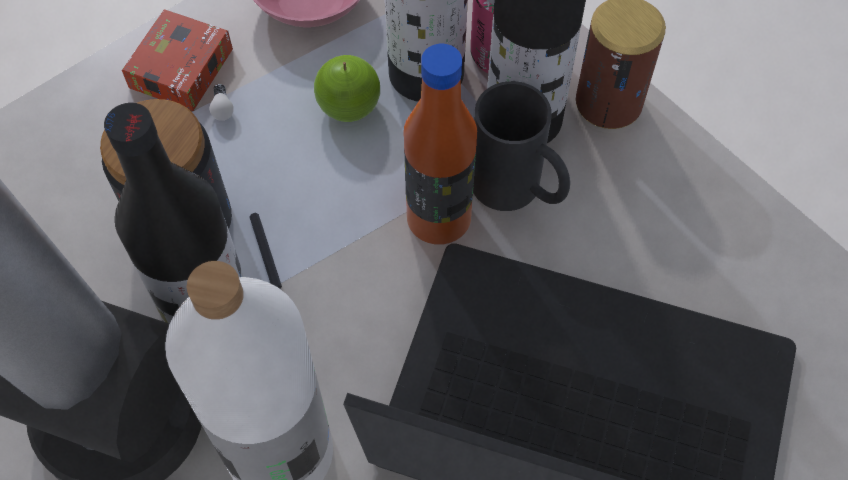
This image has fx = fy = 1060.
- distance from camera to the bottle located at <440, 151>?
- 84.1 cm
- Determine the distance from the bottle located at <440, 151> to the surface at <704, 55>.
- 132.8 cm
- Work out which of the surface at <704, 55> and the surface at <595, 105> is closer to the camera.
- the surface at <595, 105>
- Which one is closer to the lens, the box located at <178, 59> or the surface at <427, 188>, in this image?
- the surface at <427, 188>
